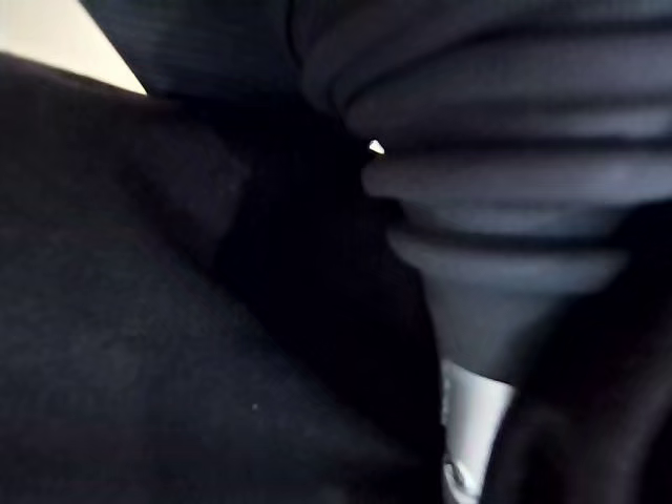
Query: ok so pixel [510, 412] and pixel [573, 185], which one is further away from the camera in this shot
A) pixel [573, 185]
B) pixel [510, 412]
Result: B
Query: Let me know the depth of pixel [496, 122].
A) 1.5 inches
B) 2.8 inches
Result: B
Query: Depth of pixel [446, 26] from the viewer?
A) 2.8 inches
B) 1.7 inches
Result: A
